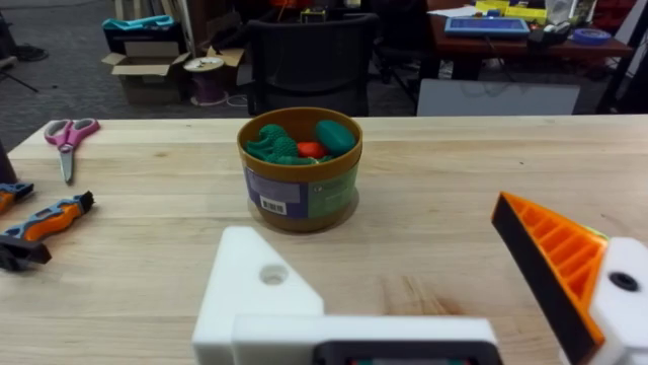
**Do you think the surface at (x=336, y=64) or the surface at (x=409, y=68) is closer to the camera?**
In the comparison between the surface at (x=336, y=64) and the surface at (x=409, y=68), the closer to the camera is the surface at (x=336, y=64).

**Do you think the surface at (x=512, y=77) or the surface at (x=59, y=201) is closer to the camera?**
In the comparison between the surface at (x=512, y=77) and the surface at (x=59, y=201), the closer to the camera is the surface at (x=59, y=201).

**Do you think the surface at (x=164, y=267) or the surface at (x=329, y=27) is closer to the camera?**
In the comparison between the surface at (x=164, y=267) and the surface at (x=329, y=27), the closer to the camera is the surface at (x=164, y=267).

**What distance separates the surface at (x=206, y=105) from the camera?**
The surface at (x=206, y=105) is at a depth of 2.86 meters.

